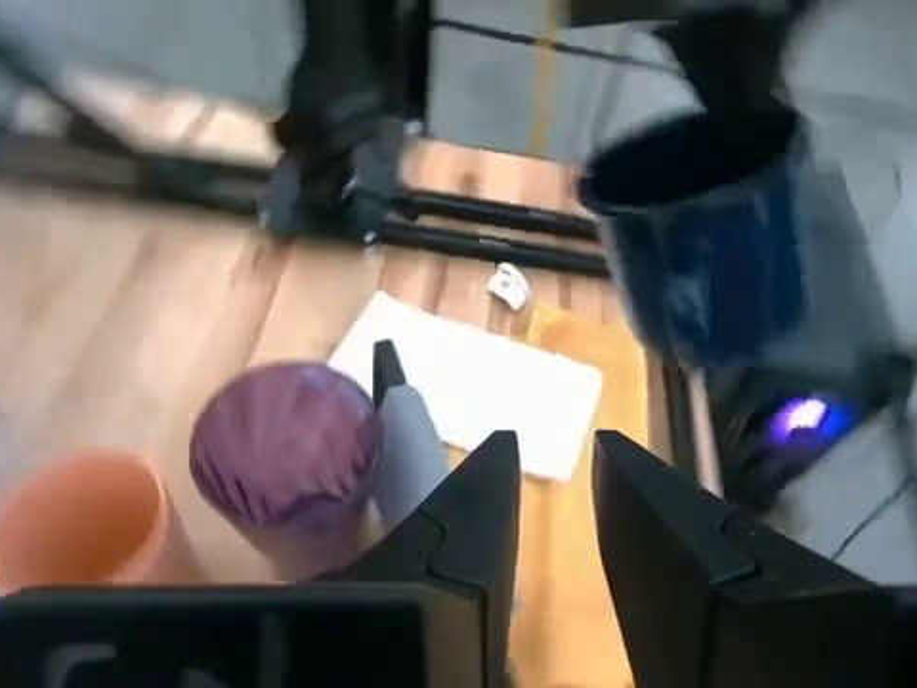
Getting the ribbed orange cup to the purple tumbler means moving it which way on screen, right or left?
(1) left (2) right
(2) right

Hey, if I nudge the gripper 17in forward, are the fingertips going to end up past the purple tumbler?
(1) Yes (2) No
(1) Yes

up or down in the image to move the gripper toward the ribbed orange cup?
(1) down (2) up
(1) down

